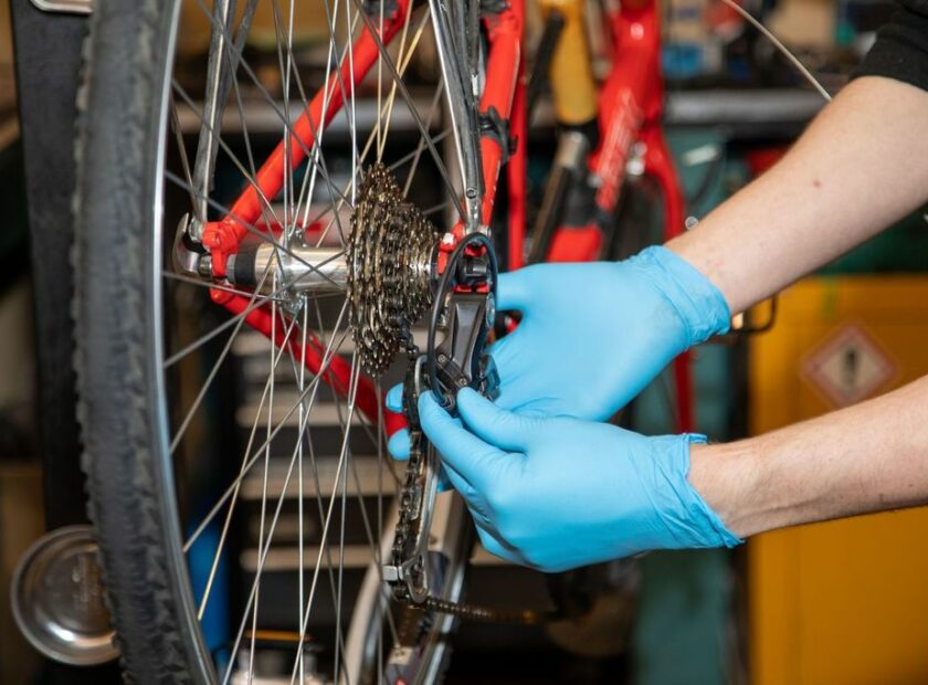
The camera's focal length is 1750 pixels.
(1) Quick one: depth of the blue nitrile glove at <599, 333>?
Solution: Roughly 100.2 cm.
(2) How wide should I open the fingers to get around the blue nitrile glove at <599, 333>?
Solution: Roughly 8.5 cm.
